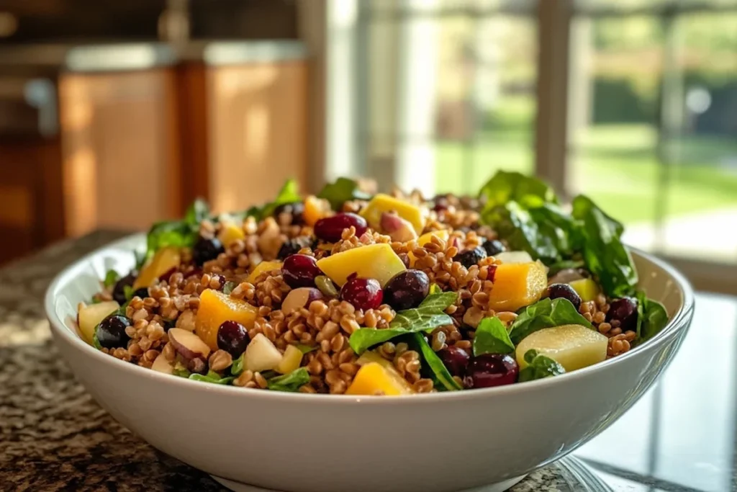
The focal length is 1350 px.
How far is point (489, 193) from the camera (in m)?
0.703
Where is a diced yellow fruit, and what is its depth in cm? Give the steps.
Pixel: (363, 264)
Endpoints: (317, 266), (401, 261)
Size in the image = √((401 - 317)² + (266 - 261)²) = 84 px
Actual size ≈ 3.2 cm
Depth = focal length × actual size / size in the image = 1350 × 3.2 / 84 = 51.4 cm
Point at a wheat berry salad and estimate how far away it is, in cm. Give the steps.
Pixel: (378, 291)
Endpoints: (82, 305), (635, 282)
Size in the image = √((635 - 82)² + (305 - 282)²) = 553 px
Actual size ≈ 21.8 cm
Depth = focal length × actual size / size in the image = 1350 × 21.8 / 553 = 53.2 cm
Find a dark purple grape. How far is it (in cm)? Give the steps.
Pixel: (339, 225)
Endpoints: (314, 231), (365, 220)
Size in the image = √((365 - 314)² + (231 - 220)²) = 52 px
Actual size ≈ 2.2 cm
Depth = focal length × actual size / size in the image = 1350 × 2.2 / 52 = 57.1 cm
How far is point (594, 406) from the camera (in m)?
0.475
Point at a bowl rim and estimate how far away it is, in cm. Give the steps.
Pixel: (384, 401)
Endpoints: (52, 331), (684, 326)
Size in the image = √((684 - 52)² + (331 - 326)²) = 632 px
Actual size ≈ 22.2 cm
Depth = focal length × actual size / size in the image = 1350 × 22.2 / 632 = 47.4 cm
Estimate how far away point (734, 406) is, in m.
0.615
